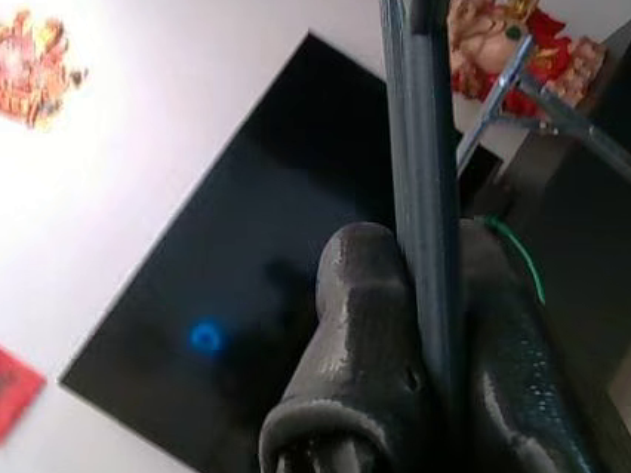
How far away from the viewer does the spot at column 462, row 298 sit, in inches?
I'd say 2.6 in.
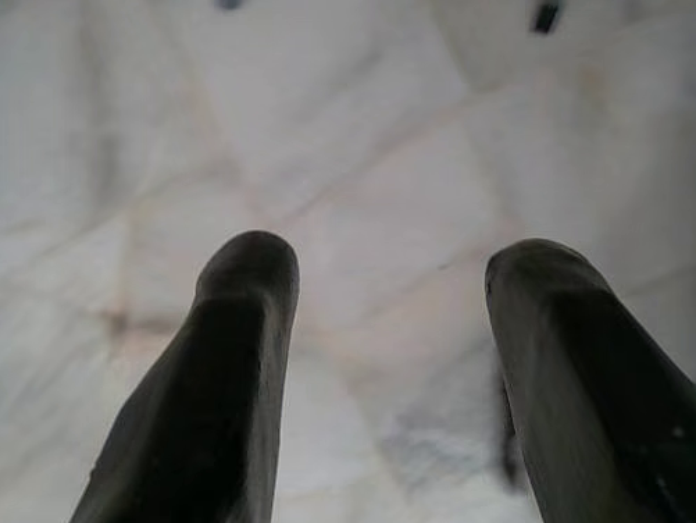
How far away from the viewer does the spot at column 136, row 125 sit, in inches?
I'd say 27.1 in.
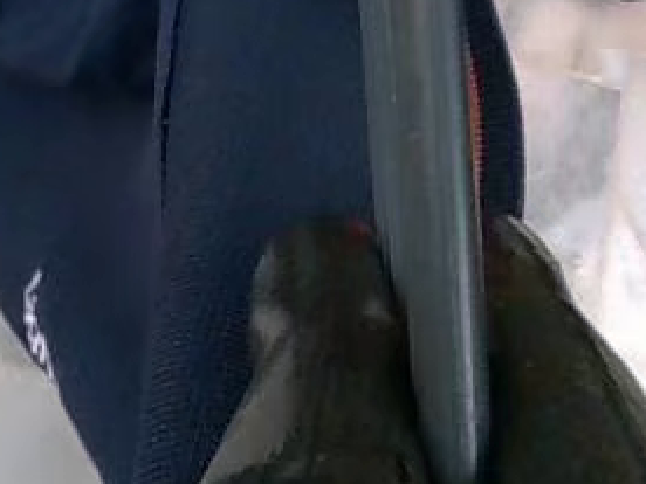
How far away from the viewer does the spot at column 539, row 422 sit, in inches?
I'd say 2.5 in.
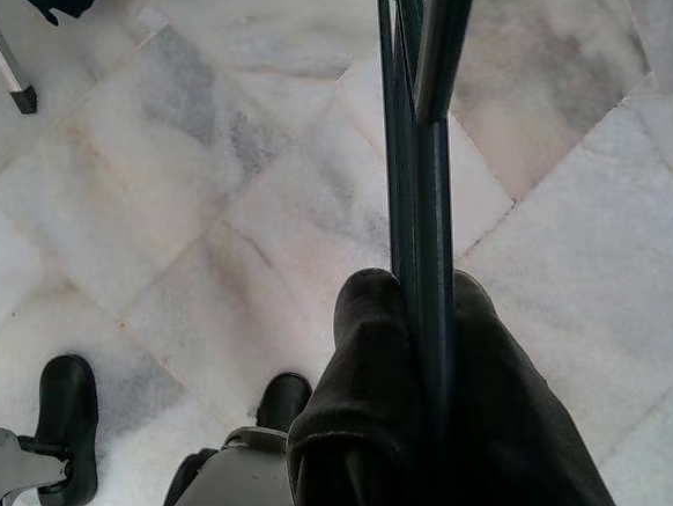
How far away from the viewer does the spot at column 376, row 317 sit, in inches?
I'd say 3.0 in.
